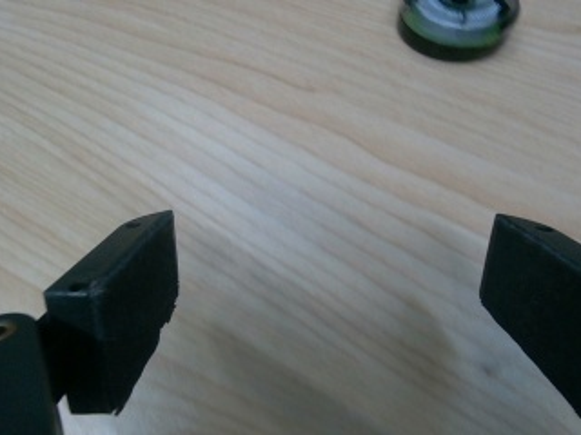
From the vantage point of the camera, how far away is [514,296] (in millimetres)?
84

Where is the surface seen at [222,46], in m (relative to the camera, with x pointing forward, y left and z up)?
(0.176, 0.030, 0.077)

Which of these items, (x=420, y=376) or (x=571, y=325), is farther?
(x=420, y=376)

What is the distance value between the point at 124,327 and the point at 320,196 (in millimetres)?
82

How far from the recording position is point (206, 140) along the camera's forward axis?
0.490ft

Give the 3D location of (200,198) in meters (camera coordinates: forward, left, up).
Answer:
(0.137, 0.031, 0.007)

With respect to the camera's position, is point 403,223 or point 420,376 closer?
point 420,376

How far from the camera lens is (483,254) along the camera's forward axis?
0.12 m

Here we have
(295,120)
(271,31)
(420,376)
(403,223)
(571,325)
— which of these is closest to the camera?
(571,325)

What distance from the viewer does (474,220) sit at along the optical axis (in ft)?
0.43

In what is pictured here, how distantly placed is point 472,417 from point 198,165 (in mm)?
116

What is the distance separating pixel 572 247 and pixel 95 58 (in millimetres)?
188

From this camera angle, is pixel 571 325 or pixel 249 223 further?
pixel 249 223

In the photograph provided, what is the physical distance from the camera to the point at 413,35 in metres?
0.18

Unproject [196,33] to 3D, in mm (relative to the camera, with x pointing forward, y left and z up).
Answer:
(181, 43, 85)

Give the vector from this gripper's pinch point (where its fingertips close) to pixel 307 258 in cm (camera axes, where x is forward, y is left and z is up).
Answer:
(1.3, 0.3, -0.6)

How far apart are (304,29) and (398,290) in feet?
0.42

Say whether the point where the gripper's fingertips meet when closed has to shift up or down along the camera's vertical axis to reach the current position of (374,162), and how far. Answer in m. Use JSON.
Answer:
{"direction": "up", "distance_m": 0.026}

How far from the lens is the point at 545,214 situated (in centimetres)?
13.1

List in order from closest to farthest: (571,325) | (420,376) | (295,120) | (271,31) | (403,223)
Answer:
(571,325)
(420,376)
(403,223)
(295,120)
(271,31)

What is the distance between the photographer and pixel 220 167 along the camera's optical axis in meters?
0.14

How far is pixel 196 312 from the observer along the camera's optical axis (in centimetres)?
11.7

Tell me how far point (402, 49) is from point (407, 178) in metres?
0.07

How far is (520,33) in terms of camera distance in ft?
0.58

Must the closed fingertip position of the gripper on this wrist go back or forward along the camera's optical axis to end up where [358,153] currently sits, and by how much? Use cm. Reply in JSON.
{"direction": "forward", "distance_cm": 3.3}

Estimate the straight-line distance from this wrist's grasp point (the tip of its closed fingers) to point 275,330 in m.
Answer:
0.03

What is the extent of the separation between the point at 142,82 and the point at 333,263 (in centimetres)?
11.2
